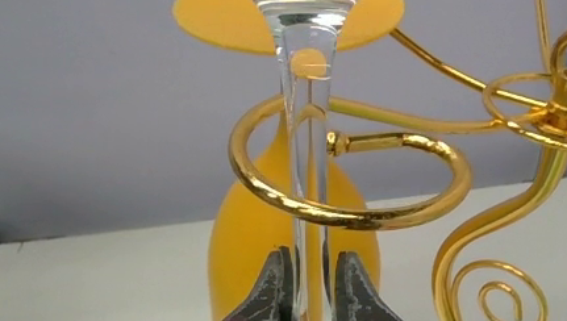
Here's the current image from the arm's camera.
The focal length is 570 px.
Camera-to-point at (504, 300) range, in cm?
53.4 centimetres.
Which is nearer to the camera, would you say: the point at (554, 309) or the point at (180, 149)?
The point at (554, 309).
Camera-to-point at (3, 249) range, in cm?
64.1 centimetres.
Depth estimate for the point at (566, 200), please. [cm]
66.7 centimetres.
Find the depth of the point at (44, 282). [cm]
59.2 centimetres.
Estimate the camera's range to the point at (388, 238). [cm]
62.1 centimetres.
Find the distance between the point at (44, 282) and the point at (554, 309). [cm]
50.7 centimetres.
